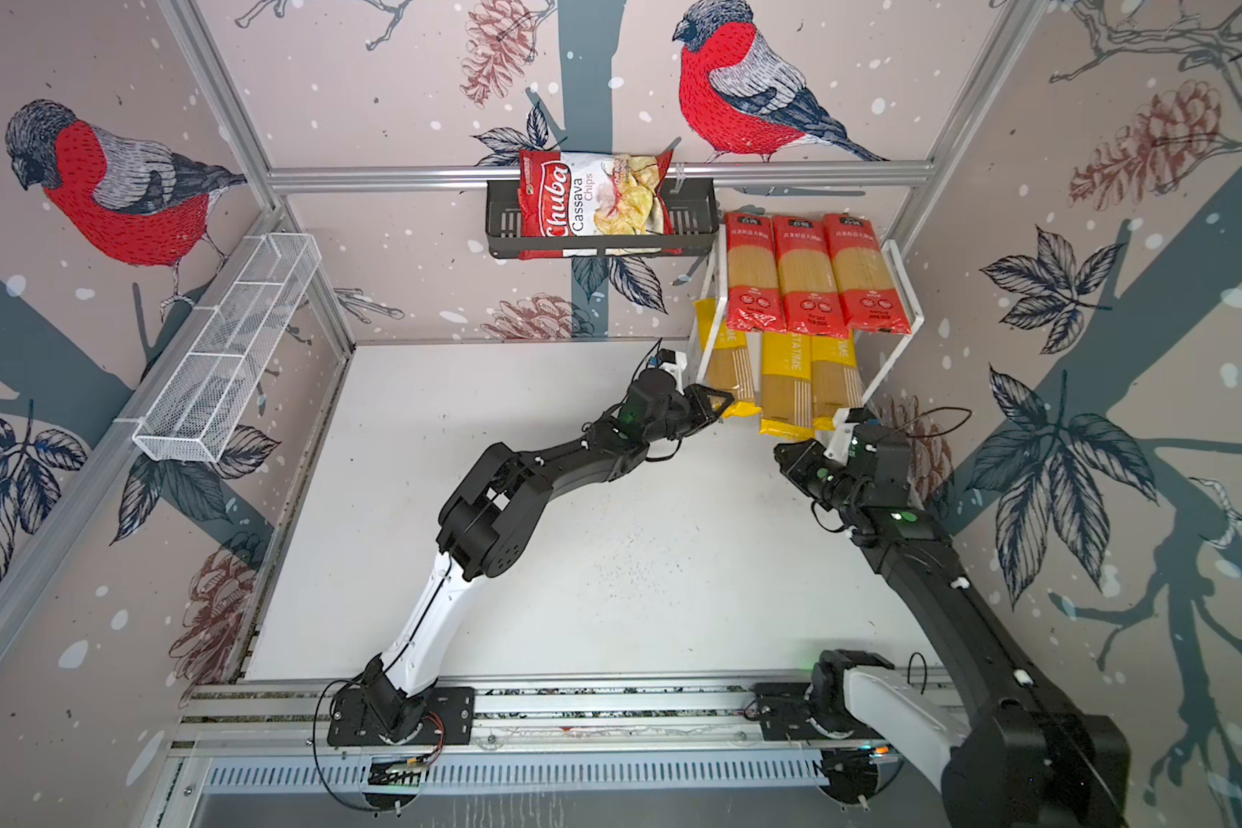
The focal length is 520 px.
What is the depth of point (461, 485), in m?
0.603
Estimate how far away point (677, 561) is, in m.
0.893
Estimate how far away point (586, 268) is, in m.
1.142
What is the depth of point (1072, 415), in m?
0.696
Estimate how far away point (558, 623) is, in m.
0.829
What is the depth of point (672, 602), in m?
0.850
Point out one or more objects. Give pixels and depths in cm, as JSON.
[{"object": "red cassava chips bag", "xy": [613, 194], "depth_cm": 88.8}]
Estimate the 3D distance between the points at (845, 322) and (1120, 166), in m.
0.337
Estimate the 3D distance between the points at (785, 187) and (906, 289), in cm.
32.0
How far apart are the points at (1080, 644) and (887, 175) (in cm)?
77.8
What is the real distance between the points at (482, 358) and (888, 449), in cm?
87.3
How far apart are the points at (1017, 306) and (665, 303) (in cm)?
62.8
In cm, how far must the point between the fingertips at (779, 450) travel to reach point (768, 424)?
4.5
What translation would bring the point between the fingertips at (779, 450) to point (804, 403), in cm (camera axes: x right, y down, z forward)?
5.9, -7.4, 4.3
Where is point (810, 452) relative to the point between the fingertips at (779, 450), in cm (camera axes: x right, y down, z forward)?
-0.1, -1.2, -10.9
